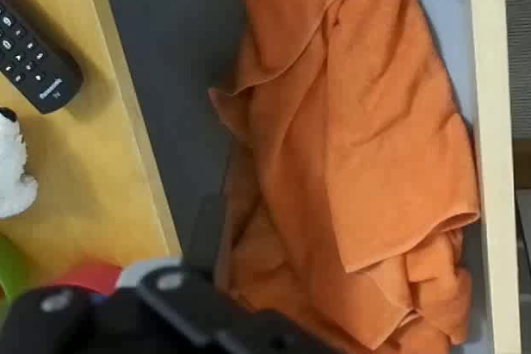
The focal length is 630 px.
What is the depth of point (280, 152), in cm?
68.5
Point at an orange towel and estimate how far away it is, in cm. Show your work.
Location: (352, 177)
Endpoints: (214, 105), (452, 95)
Size in the image = √((452 - 214)² + (105 - 95)²) = 238 px
Real size ≈ 26.1 cm
Distance from the camera = focal length × real size / size in the image = 630 × 26.1 / 238 = 69.1 cm
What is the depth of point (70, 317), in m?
0.103
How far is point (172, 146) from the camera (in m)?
0.794
